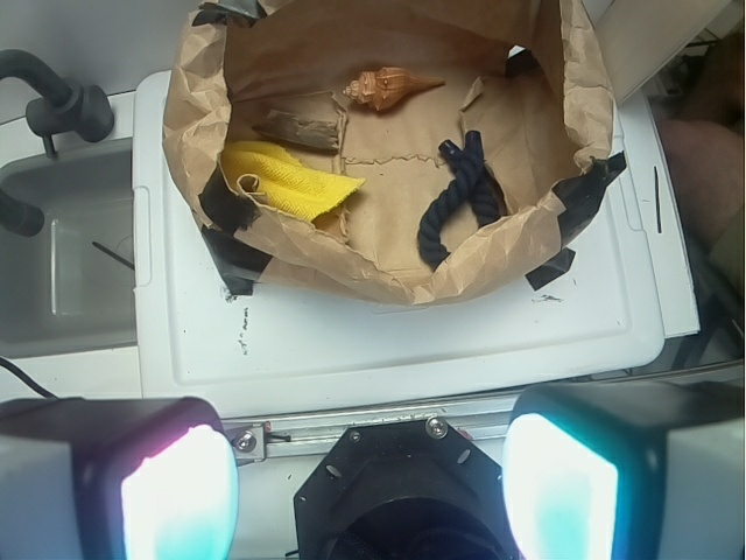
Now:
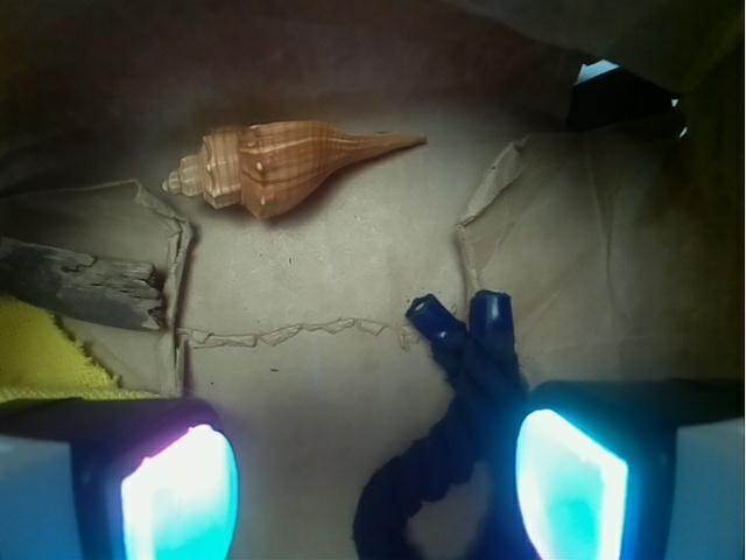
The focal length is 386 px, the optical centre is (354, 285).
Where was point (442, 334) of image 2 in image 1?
[452, 151]
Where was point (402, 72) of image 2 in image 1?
[436, 54]
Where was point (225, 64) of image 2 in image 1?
[366, 48]
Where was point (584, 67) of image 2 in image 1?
[510, 50]
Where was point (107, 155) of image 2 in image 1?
[309, 84]
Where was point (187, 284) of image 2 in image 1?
[343, 138]
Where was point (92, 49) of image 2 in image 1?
[323, 36]
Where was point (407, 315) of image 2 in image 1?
[439, 148]
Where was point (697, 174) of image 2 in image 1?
[552, 85]
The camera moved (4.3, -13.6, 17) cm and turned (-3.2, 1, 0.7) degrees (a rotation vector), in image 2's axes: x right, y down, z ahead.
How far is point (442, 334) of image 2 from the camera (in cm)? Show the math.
In image 1: (452, 151)
Lens distortion: small
Without the rotation = (452, 151) rotated by (3.2, -1, -0.7) degrees = (445, 126)
Shift in y = 126 - 334 = -208 px
Pixels from centre = 126 - 285 = -159 px
Depth = (focal length * move down - pixels from centre * move ahead) / shift = (386 * (-13.6) - (-159) * 17) / (-208) = (-5249.6 - (-2703)) / (-208) = -2546.6 / (-208) = 12.2 cm
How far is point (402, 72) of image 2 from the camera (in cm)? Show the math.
In image 1: (436, 54)
Lens distortion: too large to triangulate
Depth ~ 12.4 cm
